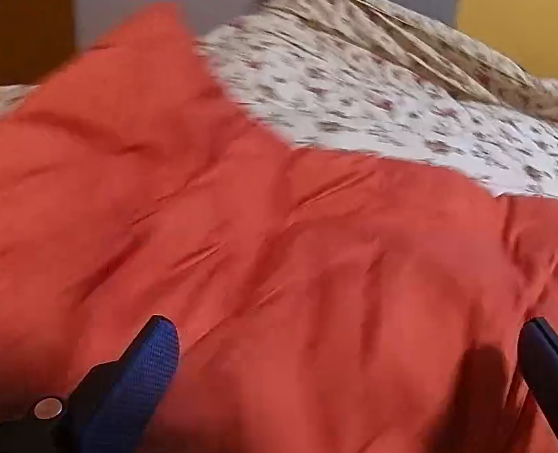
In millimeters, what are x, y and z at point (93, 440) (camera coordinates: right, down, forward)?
(-36, 40, 66)

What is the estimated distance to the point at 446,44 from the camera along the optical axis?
798 mm

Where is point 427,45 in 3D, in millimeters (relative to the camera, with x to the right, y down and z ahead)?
(320, -404, 822)

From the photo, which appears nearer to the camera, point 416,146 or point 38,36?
point 416,146

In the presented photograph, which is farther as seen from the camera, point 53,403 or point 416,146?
point 416,146

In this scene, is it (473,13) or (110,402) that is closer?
(110,402)

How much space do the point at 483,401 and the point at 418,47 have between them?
892 mm

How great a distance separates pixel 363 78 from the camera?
0.679 m

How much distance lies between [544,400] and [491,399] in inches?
0.77

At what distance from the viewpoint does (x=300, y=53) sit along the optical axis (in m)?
0.662

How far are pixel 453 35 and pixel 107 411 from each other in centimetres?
94.1

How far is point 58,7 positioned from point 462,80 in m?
1.396

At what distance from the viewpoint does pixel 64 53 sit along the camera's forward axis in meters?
1.369

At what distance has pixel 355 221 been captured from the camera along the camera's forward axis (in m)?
0.153

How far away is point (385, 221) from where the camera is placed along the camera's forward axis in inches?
6.02

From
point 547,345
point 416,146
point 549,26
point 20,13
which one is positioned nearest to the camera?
point 547,345

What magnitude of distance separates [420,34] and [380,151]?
2.051 ft

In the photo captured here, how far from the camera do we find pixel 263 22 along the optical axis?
0.723 meters

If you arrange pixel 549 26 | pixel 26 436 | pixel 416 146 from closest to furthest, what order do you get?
pixel 26 436 → pixel 416 146 → pixel 549 26

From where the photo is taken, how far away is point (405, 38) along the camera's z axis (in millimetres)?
829

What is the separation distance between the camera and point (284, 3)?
858 millimetres

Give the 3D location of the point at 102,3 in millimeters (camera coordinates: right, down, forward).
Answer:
(-703, -813, 1319)
